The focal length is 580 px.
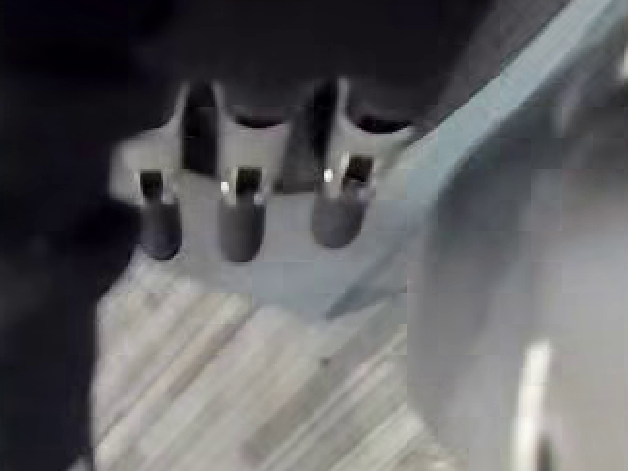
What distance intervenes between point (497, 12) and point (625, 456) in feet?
0.27

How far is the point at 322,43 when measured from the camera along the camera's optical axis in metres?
0.08

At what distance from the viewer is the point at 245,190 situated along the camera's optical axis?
6.21 inches

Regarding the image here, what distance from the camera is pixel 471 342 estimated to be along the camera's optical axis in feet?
0.36

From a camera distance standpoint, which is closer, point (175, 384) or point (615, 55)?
point (615, 55)

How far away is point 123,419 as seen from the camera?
2.217 feet

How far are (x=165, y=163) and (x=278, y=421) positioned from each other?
1.733 feet

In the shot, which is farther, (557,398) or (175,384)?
(175,384)

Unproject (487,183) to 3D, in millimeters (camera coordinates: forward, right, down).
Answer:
(110, 30, -8)

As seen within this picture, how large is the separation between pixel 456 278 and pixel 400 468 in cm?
52.0

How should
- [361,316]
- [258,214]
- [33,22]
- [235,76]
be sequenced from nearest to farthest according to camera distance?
[33,22], [235,76], [258,214], [361,316]

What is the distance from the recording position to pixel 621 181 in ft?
0.25

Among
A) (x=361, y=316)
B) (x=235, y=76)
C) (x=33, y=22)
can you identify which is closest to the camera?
(x=33, y=22)

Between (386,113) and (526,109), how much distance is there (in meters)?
0.03

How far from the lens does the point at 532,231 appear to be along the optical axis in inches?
3.55

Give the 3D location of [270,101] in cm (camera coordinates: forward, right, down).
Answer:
(8.3, -0.6, -1.8)

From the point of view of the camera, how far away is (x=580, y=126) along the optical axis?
3.53 inches

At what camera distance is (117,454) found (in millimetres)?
672

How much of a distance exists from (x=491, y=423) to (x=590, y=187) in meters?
0.04

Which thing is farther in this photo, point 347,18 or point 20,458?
point 347,18

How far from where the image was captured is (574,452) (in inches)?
3.42

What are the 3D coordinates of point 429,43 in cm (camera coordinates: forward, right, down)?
(8.7, 1.5, -2.5)
